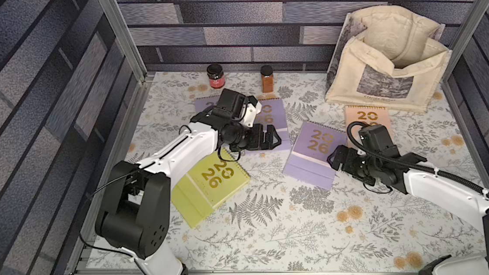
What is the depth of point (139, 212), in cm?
46.6
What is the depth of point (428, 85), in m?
1.035
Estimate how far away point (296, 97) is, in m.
1.162
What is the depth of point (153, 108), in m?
1.129
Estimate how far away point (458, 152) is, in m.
1.015
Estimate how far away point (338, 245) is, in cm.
83.4
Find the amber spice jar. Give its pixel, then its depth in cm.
(266, 70), 110.7 cm
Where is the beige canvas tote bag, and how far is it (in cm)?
(395, 57), 112.2 cm
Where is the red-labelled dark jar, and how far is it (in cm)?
(216, 76), 113.0 cm
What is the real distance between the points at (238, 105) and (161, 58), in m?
0.616
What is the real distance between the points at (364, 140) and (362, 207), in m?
0.271
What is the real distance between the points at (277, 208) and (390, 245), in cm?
31.5
